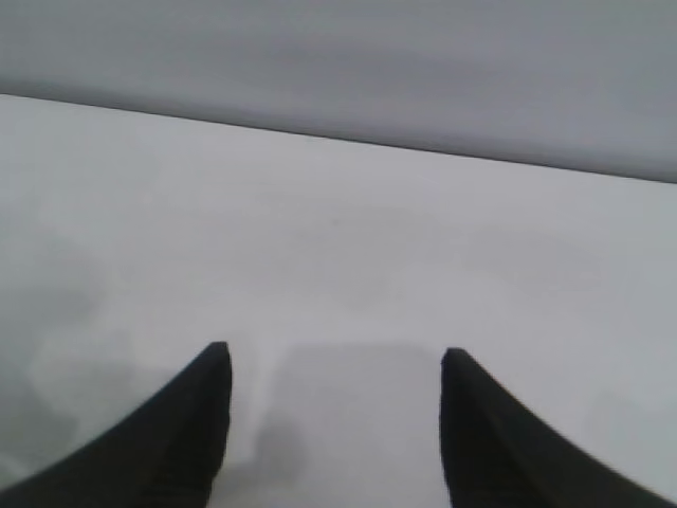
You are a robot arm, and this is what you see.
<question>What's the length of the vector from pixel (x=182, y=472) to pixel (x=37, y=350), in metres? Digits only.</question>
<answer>0.238</answer>
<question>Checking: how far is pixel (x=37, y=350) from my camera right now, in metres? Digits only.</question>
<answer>0.285</answer>
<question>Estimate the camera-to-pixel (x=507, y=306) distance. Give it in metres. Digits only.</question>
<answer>0.284</answer>
